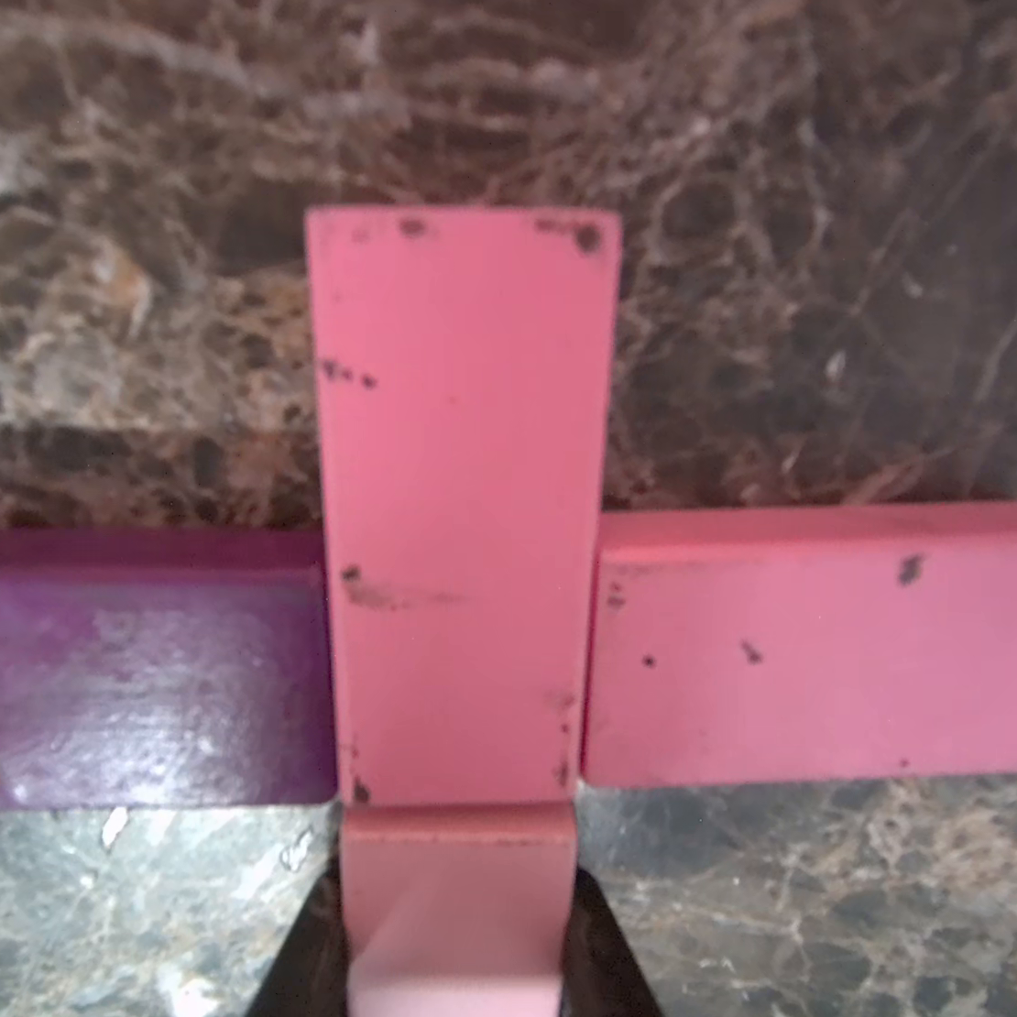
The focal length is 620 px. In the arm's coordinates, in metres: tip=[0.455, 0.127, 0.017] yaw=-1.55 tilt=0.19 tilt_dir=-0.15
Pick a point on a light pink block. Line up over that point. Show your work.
Light pink block: at (454, 972)
Spot straight below the gripper: (449, 898)
Error right in the picture ≈ 0.001 m
Error up in the picture ≈ 0.001 m
Picture right, in the arm's axes = (cos(yaw), sin(yaw)) = (cos(-1.55), sin(-1.55)) = (0.021, -1.000)
Picture up, in the arm's axes = (-sin(yaw), cos(yaw)) = (1.000, 0.021)
Move = error right * picture right + error up * picture up = 0.001 * (0.021, -1.000) + 0.001 * (1.000, 0.021) = (0.001, -0.001) m
New position = tip + move = (0.455, 0.127) + (0.001, -0.001) = (0.456, 0.126) m
Distance to move = sqrt(0.001^2 + (-0.001)^2) = 0.001 m
Lined up before moving (within 0.02 m)? 0.001 < 0.02, so yes
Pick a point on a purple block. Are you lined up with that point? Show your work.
Purple block: at (51, 667)
Spot straight below the gripper: (449, 898)
Error right in the picture ≈ -0.044 m
Error up in the picture ≈ 0.043 m
Picture right, in the arm's axes = (cos(yaw), sin(yaw)) = (cos(-1.55), sin(-1.55)) = (0.021, -1.000)
Picture up, in the arm's axes = (-sin(yaw), cos(yaw)) = (1.000, 0.021)
Move = error right * picture right + error up * picture up = -0.044 * (0.021, -1.000) + 0.043 * (1.000, 0.021) = (0.042, 0.045) m
New position = tip + move = (0.455, 0.127) + (0.042, 0.045) = (0.497, 0.172) m
Distance to move = sqrt(0.042^2 + 0.045^2) = 0.062 m
Lined up (within 0.02 m)? 0.062 >= 0.02, so no
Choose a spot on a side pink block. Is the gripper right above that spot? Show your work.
Side pink block: at (850, 649)
Spot straight below the gripper: (449, 898)
Error right in the picture ≈ 0.046 m
Error up in the picture ≈ 0.045 m
Picture right, in the arm's axes = (cos(yaw), sin(yaw)) = (cos(-1.55), sin(-1.55)) = (0.021, -1.000)
Picture up, in the arm's axes = (-sin(yaw), cos(yaw)) = (1.000, 0.021)
Move = error right * picture right + error up * picture up = 0.046 * (0.021, -1.000) + 0.045 * (1.000, 0.021) = (0.046, -0.045) m
New position = tip + move = (0.455, 0.127) + (0.046, -0.045) = (0.501, 0.082) m
Distance to move = sqrt(0.046^2 + (-0.045)^2) = 0.064 m
Lined up (within 0.02 m)? 0.064 >= 0.02, so no
